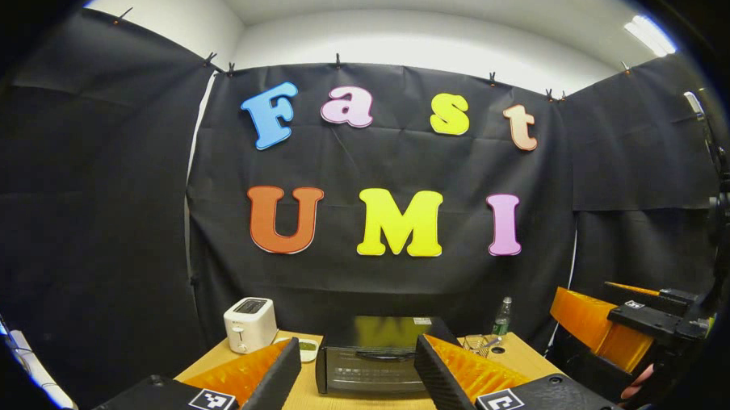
quick q: the oven at [373, 360] under 20 centimetres from the cam? (yes/no)
=> no
quick q: the white toaster at [251, 324] under 100 centimetres from the cam? (yes/no)
=> yes
quick q: the bottle at [502, 317] under 40 centimetres from the cam? (yes/no)
=> no
quick q: the spot at pixel [236, 263] under 61 centimetres from the cam? (yes/no)
=> no
